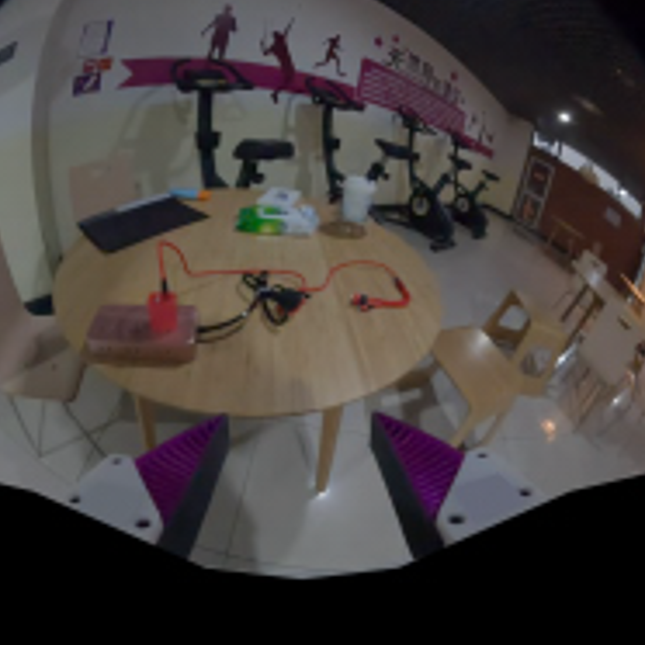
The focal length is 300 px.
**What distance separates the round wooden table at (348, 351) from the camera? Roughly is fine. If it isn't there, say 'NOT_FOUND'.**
45 cm

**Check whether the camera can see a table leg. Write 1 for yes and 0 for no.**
1

